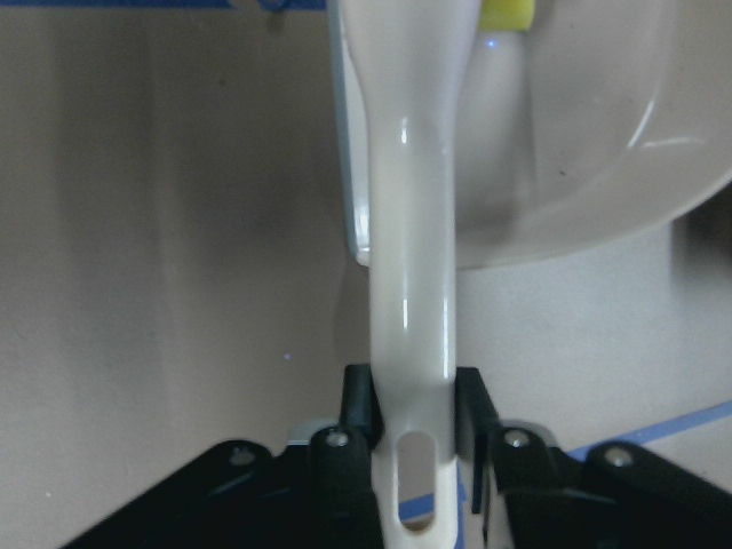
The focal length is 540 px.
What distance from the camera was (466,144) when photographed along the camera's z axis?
0.834ft

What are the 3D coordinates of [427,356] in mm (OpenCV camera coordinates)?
(14, 22, 143)

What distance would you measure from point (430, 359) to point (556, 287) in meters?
0.16

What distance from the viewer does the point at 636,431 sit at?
1.024 feet

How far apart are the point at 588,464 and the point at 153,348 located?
0.568 ft

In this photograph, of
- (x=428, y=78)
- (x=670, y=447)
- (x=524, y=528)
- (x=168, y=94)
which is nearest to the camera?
(x=524, y=528)

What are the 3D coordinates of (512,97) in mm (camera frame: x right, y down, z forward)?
(67, -86, 260)

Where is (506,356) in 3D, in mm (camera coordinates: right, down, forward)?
(67, 42, 275)

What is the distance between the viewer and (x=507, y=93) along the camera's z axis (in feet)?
0.85

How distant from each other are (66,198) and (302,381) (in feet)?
0.39

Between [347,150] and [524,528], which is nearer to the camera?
[524,528]

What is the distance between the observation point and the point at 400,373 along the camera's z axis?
0.14m

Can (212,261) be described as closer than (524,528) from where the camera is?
No

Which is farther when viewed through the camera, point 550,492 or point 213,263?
point 213,263

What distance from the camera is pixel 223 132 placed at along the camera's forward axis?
21.7 cm

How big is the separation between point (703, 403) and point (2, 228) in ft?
1.24

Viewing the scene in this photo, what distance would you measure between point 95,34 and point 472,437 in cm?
19.3

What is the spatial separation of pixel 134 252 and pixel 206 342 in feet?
0.15

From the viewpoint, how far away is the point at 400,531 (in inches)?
5.79

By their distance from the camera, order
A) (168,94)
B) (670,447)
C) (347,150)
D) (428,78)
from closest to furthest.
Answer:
(428,78), (168,94), (347,150), (670,447)

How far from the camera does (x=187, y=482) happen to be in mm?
95

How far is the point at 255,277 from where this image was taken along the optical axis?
0.23 m

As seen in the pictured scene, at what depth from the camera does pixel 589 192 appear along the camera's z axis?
0.28 metres
